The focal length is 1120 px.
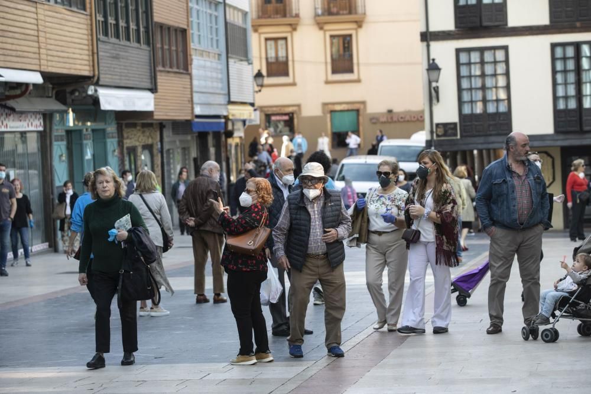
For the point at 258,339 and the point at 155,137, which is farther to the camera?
the point at 155,137

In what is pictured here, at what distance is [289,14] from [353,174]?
2679cm

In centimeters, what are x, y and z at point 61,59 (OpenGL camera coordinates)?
(-494, 290, -2377)

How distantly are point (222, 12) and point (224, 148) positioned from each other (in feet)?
18.4

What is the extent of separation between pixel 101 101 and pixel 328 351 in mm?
16978

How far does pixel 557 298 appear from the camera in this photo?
35.6ft

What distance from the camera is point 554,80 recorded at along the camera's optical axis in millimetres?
33906

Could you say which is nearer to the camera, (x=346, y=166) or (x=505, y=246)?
(x=505, y=246)

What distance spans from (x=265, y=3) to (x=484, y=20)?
90.2ft

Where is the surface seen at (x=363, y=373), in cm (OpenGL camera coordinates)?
(58, -149, -950)

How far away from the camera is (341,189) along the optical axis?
32.1 meters

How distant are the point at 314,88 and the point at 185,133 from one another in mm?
22667

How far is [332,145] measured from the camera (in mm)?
60000

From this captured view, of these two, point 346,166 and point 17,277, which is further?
point 346,166

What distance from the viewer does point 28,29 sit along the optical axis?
72.8 ft

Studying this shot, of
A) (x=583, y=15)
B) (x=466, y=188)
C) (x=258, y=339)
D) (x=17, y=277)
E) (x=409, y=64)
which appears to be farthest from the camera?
(x=409, y=64)

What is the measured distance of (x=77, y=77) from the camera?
25.5m

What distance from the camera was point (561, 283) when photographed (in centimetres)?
1106

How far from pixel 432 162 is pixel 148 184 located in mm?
4154

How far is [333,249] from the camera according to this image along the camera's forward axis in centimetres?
1040

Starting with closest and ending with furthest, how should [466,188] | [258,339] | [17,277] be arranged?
[258,339] < [17,277] < [466,188]

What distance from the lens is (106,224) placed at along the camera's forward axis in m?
10.4

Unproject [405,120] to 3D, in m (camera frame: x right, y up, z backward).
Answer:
(5.79, 4.00, -59.09)
